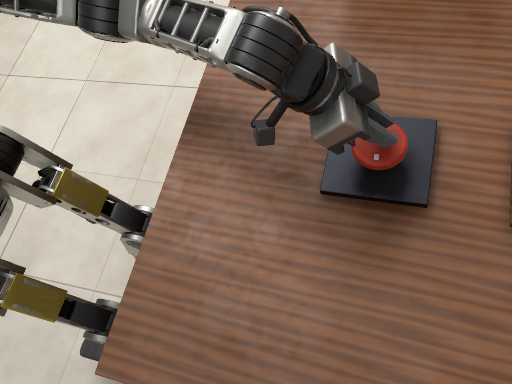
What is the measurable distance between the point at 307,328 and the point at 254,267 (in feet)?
0.345

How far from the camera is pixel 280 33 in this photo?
1.393 feet

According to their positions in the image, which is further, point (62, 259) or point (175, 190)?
point (62, 259)

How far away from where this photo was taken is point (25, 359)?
5.191ft

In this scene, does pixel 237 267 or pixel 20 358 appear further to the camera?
pixel 20 358

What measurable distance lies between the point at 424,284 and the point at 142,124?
62.07 inches

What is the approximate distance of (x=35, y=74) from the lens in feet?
7.274

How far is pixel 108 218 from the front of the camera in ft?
3.498

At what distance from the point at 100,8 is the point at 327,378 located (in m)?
0.531

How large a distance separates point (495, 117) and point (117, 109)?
1666 mm

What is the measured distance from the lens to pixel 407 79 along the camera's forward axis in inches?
27.30

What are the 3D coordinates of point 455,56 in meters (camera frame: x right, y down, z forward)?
(0.297, -0.202, 0.692)

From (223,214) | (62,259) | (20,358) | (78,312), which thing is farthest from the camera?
(62,259)

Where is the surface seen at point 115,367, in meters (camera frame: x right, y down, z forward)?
(-0.181, 0.226, 0.599)

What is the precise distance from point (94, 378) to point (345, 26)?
1323 millimetres

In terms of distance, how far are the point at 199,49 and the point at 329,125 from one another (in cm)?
15.5

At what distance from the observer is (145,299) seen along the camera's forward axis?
2.070 feet

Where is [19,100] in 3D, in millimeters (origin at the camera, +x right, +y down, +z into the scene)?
(-1099, -425, 2161)

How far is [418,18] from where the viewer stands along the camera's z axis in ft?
2.426

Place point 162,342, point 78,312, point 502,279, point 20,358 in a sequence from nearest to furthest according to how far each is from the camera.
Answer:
1. point 502,279
2. point 162,342
3. point 78,312
4. point 20,358

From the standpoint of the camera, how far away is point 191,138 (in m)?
0.734

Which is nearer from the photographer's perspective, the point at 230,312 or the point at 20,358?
the point at 230,312

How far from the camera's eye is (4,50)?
7.712ft
